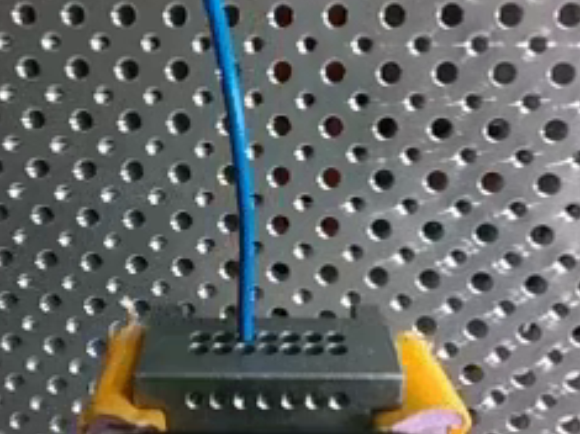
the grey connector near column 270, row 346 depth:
4.9 in.
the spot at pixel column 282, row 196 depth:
11.6 in.
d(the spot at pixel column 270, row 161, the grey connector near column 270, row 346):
6.8 in.
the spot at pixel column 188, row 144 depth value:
11.6 in.
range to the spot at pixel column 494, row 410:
12.2 in.
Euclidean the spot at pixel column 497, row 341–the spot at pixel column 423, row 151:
3.3 in.
